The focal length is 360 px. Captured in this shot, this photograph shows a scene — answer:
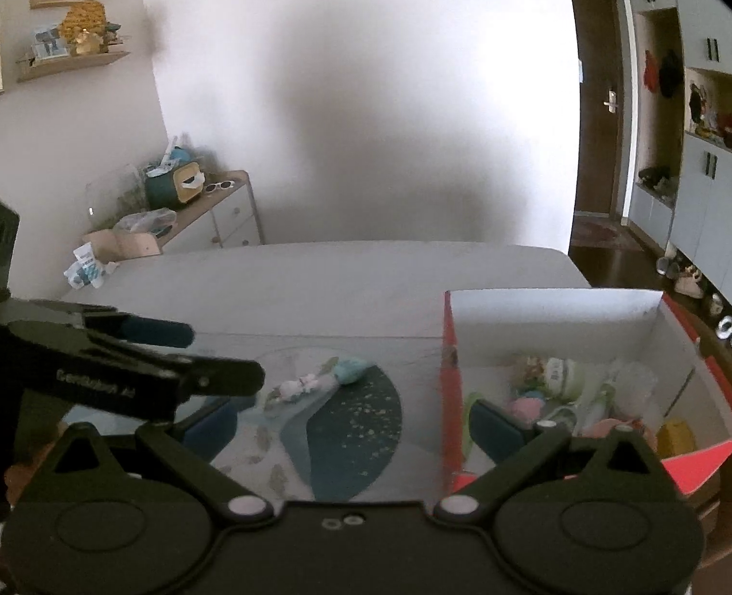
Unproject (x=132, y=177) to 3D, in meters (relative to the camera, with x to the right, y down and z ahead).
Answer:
(-0.739, -0.397, 0.931)

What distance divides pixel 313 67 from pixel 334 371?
104.5 centimetres

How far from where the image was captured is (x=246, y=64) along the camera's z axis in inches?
39.36

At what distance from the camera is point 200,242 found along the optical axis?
96.6 centimetres

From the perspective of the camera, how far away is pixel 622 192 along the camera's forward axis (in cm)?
213.6

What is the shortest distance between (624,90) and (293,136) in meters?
2.359

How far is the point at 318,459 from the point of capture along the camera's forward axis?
307mm

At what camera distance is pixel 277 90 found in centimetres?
105.1

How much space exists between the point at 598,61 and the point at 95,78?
110.80 inches

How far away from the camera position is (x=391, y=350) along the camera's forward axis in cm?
42.5

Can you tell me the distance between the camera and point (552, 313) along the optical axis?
33.5 centimetres

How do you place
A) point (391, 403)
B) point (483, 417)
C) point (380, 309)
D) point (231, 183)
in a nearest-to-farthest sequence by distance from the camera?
point (483, 417) → point (391, 403) → point (380, 309) → point (231, 183)

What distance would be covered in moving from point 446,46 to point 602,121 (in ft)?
6.035

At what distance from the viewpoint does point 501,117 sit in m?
1.016

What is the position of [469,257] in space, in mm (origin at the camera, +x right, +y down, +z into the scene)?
(175, -68, 590)

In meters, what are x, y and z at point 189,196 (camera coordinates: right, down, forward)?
(-0.561, -0.332, 1.031)

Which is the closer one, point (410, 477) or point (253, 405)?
point (410, 477)

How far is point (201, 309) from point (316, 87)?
0.857 meters

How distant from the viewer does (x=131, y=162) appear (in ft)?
3.170

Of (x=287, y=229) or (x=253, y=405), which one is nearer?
(x=253, y=405)

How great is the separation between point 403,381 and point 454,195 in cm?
96.2

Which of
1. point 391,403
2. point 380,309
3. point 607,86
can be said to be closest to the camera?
point 391,403

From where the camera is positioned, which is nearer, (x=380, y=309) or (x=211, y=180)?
(x=380, y=309)
